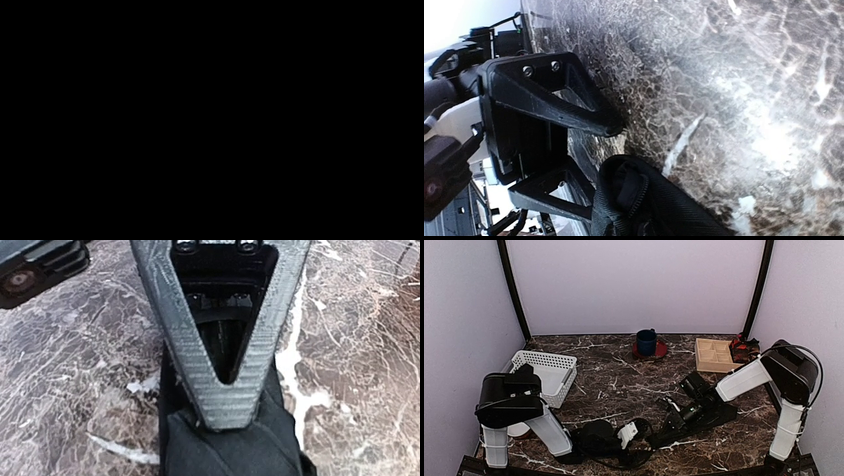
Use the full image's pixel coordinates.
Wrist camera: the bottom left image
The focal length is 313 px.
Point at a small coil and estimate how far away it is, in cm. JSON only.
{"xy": [230, 467], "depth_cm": 9.1}
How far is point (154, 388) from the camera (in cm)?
14.3
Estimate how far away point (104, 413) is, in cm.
13.2
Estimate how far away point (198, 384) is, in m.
0.097
